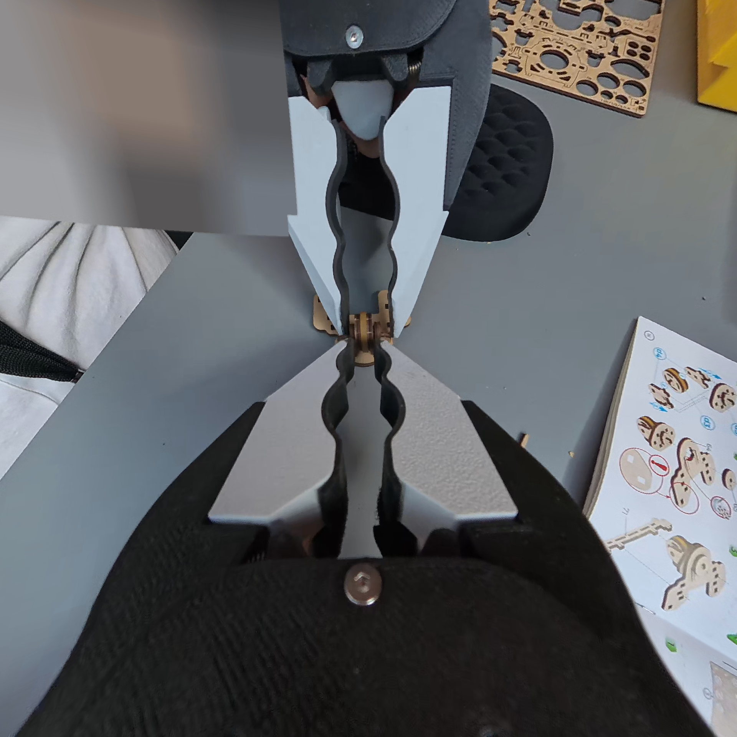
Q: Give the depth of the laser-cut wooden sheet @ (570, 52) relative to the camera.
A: Around 26.0 cm.
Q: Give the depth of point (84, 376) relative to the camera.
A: Around 16.9 cm.
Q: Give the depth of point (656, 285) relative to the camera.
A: Around 20.1 cm.
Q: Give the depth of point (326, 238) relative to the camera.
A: Around 13.8 cm.
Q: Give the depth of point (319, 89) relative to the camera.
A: Around 11.8 cm.
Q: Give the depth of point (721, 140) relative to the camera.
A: Around 24.2 cm.
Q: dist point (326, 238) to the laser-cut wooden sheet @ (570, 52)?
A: Around 30.6 cm, point to point.
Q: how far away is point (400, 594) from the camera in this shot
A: Somewhere near 4.9 cm.
